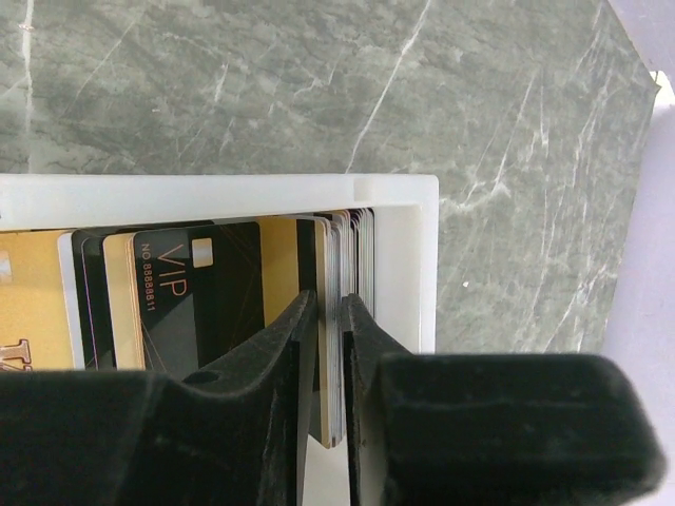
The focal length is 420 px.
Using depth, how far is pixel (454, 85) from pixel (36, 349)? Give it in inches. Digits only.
9.9
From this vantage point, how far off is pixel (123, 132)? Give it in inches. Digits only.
6.1
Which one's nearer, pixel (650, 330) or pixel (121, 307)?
pixel (121, 307)
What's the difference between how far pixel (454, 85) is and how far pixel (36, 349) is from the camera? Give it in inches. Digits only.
4.9
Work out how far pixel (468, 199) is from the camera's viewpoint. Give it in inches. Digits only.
11.0
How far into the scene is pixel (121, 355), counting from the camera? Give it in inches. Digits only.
5.8
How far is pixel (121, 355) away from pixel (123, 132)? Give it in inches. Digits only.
3.2
